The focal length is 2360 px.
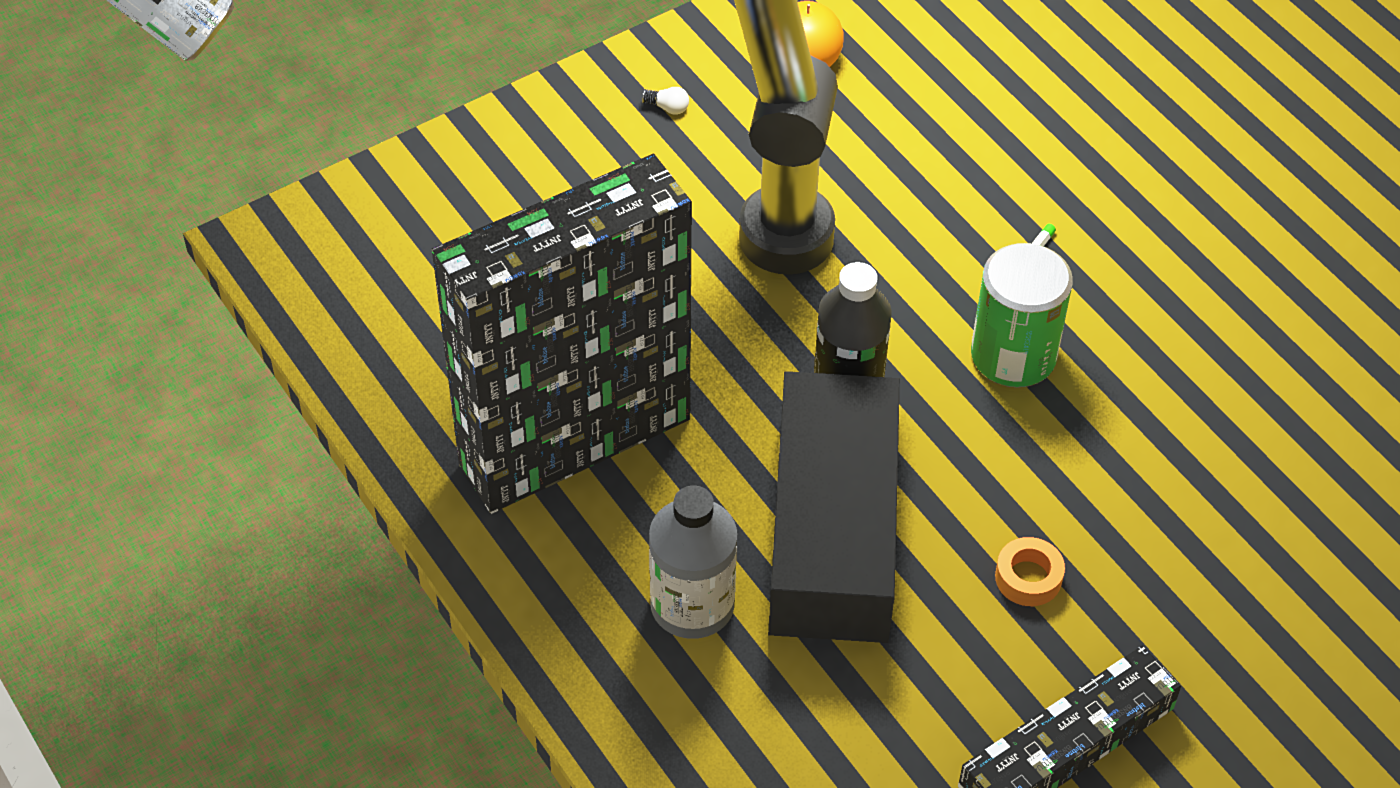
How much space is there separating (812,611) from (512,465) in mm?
271

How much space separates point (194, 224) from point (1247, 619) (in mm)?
1756

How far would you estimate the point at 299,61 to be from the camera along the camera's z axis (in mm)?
3357

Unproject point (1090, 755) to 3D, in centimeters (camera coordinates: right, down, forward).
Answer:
(29.5, 27.3, 178.0)

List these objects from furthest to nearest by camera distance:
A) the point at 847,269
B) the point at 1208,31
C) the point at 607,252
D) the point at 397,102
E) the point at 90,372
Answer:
1. the point at 397,102
2. the point at 90,372
3. the point at 1208,31
4. the point at 847,269
5. the point at 607,252

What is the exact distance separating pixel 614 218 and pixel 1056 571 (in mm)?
458

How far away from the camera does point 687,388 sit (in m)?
1.954

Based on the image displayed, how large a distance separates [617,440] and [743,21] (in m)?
0.358

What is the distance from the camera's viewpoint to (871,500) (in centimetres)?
186.1

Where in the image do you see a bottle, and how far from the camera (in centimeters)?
(692,564), 178.2 centimeters

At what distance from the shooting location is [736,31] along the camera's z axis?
7.456 feet

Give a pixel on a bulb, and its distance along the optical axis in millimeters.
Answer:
(668, 99), 2187 millimeters

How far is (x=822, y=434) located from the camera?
6.230 feet

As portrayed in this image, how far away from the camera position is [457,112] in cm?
220.5

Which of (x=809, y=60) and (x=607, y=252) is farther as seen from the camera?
(x=809, y=60)

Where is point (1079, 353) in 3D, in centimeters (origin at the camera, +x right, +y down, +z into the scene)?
(32.8, -3.5, 203.8)

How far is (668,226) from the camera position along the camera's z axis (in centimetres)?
177.8

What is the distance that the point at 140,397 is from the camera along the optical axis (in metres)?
2.995
